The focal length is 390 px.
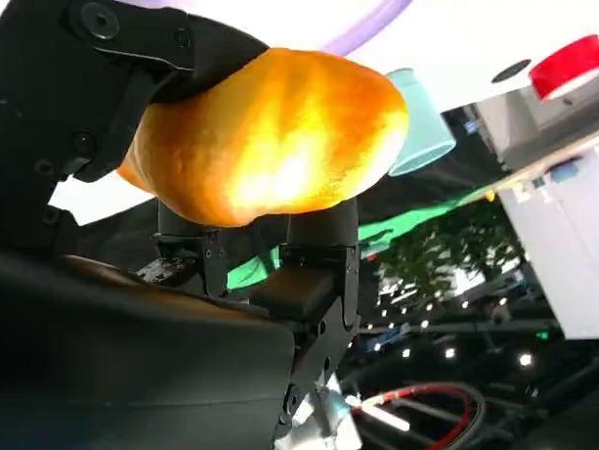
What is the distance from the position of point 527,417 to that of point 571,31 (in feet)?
13.674

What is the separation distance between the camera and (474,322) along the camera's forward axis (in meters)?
3.993

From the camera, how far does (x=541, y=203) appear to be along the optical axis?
234.7 centimetres

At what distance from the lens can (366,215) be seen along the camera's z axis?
89.6 cm

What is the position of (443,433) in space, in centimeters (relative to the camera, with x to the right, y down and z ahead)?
(159.7, 232.7, 417.8)

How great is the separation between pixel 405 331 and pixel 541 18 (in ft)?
14.578

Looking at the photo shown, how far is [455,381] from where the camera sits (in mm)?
4162

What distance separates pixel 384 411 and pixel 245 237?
4755mm

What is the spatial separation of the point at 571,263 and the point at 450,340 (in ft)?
6.938

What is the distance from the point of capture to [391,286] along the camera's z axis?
4070 millimetres

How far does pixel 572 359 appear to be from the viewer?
3355mm

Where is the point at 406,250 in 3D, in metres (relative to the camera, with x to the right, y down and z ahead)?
(1.114, 0.270, 3.971)

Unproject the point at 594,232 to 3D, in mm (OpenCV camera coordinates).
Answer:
(1679, 42, 2153)

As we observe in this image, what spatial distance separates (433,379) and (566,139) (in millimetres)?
3361

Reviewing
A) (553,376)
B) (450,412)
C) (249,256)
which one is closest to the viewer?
(249,256)

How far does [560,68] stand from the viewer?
539 millimetres

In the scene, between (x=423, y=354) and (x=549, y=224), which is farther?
(x=423, y=354)

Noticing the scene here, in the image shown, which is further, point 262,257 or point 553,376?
point 553,376

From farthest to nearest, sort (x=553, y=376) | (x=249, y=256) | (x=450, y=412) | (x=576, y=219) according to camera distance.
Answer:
1. (x=450, y=412)
2. (x=553, y=376)
3. (x=576, y=219)
4. (x=249, y=256)

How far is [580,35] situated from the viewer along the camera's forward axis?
52.2 cm

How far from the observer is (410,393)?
14.869 feet

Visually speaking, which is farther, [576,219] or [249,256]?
[576,219]

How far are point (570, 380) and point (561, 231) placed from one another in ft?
6.171
